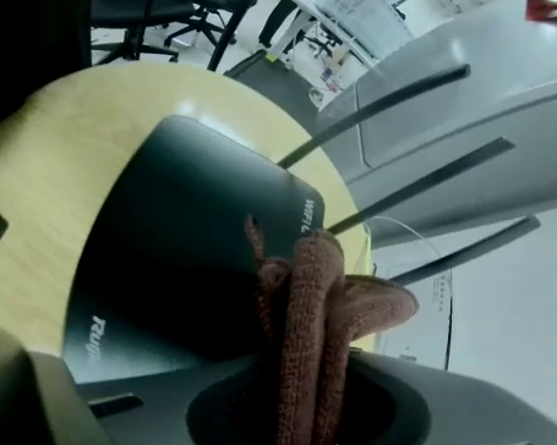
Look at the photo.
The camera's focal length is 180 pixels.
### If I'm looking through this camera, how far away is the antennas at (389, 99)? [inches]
4.4 in

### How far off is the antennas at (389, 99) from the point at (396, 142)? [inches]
13.7 in

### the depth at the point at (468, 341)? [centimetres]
22.4 cm

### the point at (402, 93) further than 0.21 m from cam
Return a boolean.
false

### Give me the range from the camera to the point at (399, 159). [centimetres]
41.4 cm

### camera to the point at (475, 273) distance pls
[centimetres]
29.2 cm

